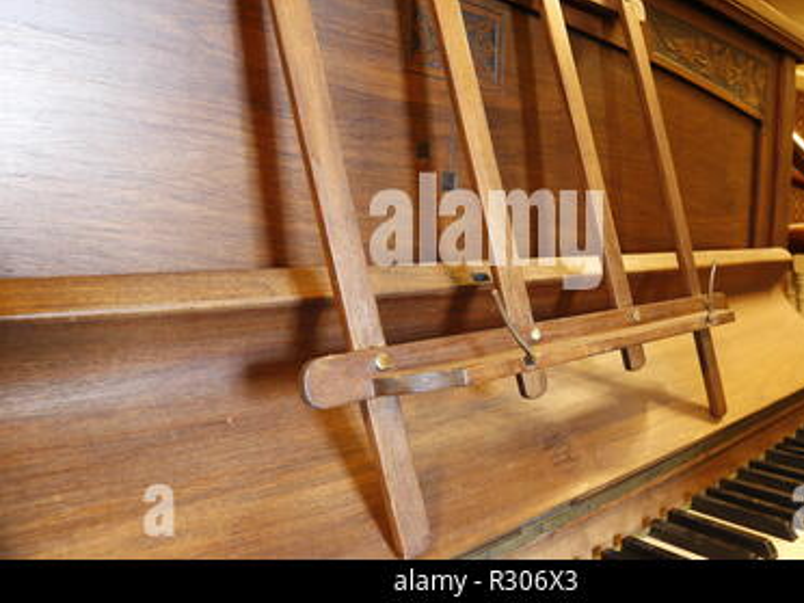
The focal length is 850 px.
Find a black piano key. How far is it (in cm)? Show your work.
Position in the image: (697, 541)
Endpoints: (649, 526), (757, 558)
Apparent span = sqrt((757 - 649)^2 + (558 - 526)^2) = 113 px
True span: about 8.0 cm
Depth = focal length * true span / apparent span = 850 * 8.0 / 113 = 60.2 cm
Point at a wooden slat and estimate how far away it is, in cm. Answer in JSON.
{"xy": [668, 186], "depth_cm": 75.2}
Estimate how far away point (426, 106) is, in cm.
63.9
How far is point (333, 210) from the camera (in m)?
0.496
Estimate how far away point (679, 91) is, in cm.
88.0
